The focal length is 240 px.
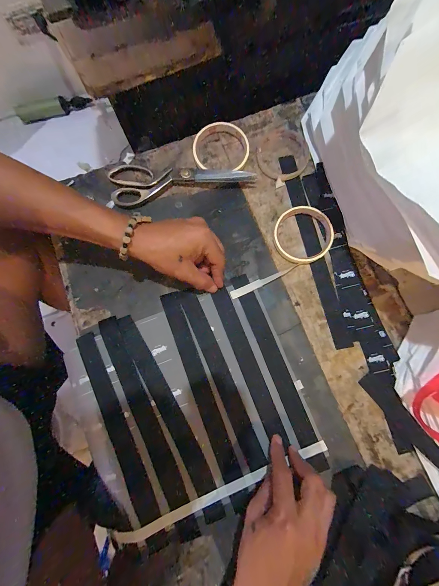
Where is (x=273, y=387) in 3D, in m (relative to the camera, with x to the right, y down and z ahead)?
(0.076, 0.132, 0.336)

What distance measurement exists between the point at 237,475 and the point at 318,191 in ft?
1.39

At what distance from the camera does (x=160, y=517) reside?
0.30 m

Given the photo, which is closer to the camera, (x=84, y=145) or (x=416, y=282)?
(x=416, y=282)

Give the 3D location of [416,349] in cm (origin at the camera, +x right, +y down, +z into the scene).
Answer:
(26.7, 7.6, 32.5)

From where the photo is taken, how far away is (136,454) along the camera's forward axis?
0.31m

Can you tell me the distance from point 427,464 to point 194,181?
19.94 inches

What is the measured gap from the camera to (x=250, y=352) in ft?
1.13

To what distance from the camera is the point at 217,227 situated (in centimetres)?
37.9

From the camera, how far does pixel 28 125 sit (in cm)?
89.0

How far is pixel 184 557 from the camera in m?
0.29

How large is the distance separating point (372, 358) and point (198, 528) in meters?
0.32

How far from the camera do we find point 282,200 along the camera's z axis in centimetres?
38.6

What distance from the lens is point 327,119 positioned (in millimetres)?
359

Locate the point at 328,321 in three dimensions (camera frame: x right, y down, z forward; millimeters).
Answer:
(160, 43, 353)

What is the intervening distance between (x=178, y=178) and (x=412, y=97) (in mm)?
289

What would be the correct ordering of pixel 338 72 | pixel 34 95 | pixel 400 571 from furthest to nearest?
pixel 34 95, pixel 338 72, pixel 400 571

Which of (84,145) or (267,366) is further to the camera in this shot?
(84,145)

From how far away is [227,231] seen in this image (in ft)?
1.23

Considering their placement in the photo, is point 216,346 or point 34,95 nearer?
point 216,346

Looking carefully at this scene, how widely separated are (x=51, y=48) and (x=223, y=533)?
1270 mm

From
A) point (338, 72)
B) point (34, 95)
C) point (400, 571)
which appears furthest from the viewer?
point (34, 95)

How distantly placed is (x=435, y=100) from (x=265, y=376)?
0.36m
